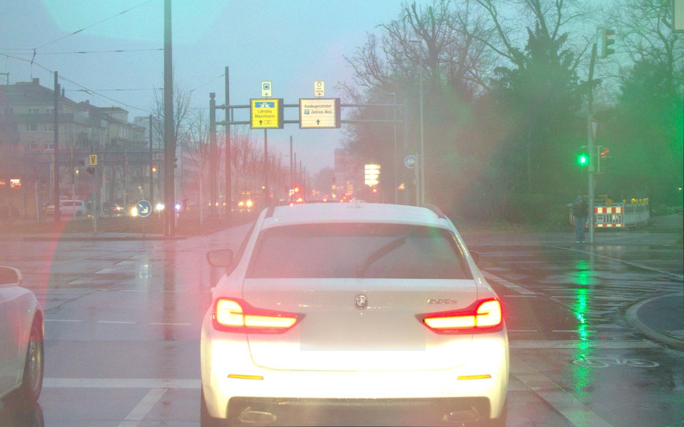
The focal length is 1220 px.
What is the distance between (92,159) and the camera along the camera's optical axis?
48683mm

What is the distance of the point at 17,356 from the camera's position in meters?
8.01

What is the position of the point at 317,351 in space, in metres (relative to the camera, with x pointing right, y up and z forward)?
(-0.12, -0.75, 6.45)

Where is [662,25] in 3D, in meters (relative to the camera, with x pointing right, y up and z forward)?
(4.35, 2.46, 16.44)

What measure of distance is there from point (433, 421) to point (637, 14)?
11305 millimetres

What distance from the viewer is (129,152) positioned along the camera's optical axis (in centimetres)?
4892

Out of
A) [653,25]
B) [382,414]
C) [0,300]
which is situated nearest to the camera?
[382,414]

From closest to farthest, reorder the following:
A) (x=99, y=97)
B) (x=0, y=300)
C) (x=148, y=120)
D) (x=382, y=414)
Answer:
(x=382, y=414) → (x=0, y=300) → (x=148, y=120) → (x=99, y=97)

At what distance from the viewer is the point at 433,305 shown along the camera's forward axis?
253 inches

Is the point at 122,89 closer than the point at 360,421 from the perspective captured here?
No

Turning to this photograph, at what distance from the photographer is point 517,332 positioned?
6878 millimetres

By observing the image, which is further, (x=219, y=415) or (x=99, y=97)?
(x=99, y=97)

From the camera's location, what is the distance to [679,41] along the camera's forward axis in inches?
644

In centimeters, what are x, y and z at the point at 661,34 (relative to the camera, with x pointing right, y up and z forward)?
(434, 235, 1648)

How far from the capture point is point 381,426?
6.38 meters

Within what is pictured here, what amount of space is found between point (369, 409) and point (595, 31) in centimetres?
1134

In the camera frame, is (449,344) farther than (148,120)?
No

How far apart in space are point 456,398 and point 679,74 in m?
11.1

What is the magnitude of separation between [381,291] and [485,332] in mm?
603

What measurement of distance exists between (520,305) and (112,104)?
1547 inches

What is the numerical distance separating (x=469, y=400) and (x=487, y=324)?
41 cm

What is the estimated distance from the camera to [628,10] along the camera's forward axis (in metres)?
16.5

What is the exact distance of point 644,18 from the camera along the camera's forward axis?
1649 centimetres
